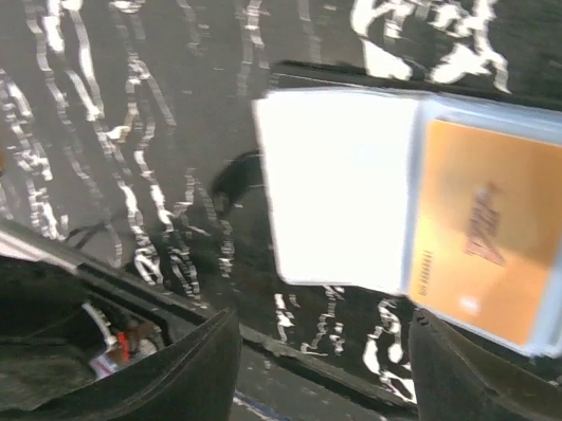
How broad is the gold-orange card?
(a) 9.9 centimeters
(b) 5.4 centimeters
b
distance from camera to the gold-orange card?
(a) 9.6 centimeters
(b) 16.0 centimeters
b
